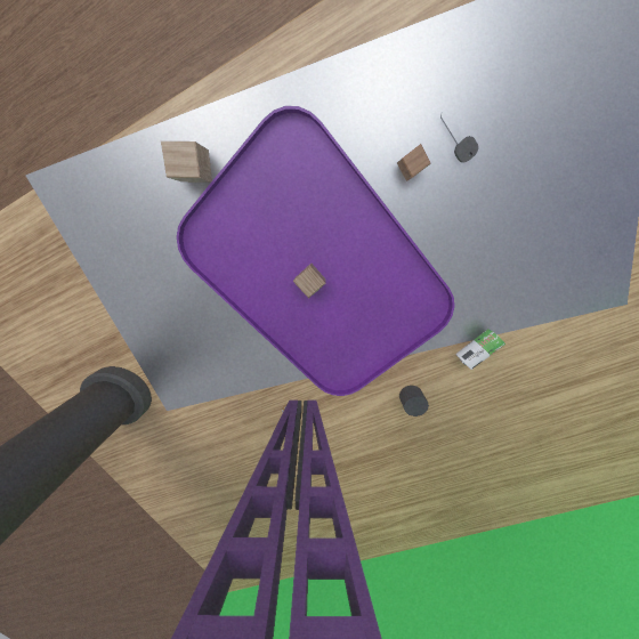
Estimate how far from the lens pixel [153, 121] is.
0.259 m
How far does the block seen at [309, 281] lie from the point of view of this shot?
0.282 m
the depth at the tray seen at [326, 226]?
0.286 m
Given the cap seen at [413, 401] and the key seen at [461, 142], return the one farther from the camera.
the cap
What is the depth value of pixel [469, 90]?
0.243 m
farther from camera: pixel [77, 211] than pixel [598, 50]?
yes
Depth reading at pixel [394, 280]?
0.305 m
